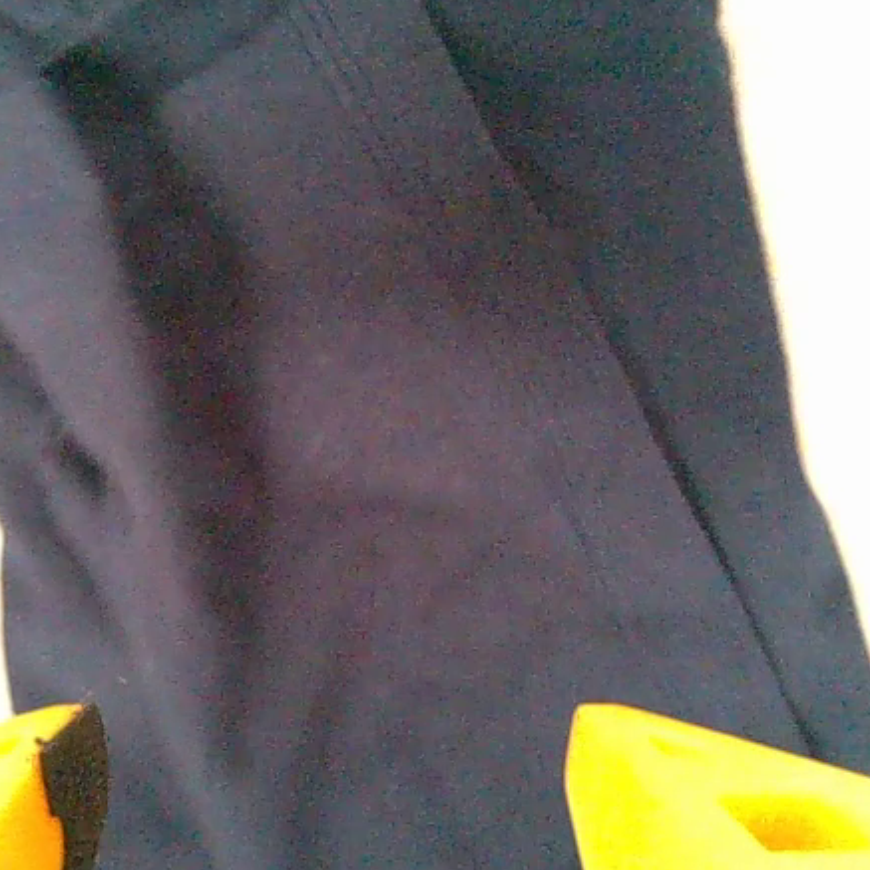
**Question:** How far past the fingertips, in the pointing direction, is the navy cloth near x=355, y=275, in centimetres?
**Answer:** around 11.1 cm

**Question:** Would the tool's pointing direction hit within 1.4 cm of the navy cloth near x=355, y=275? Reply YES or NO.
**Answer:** NO

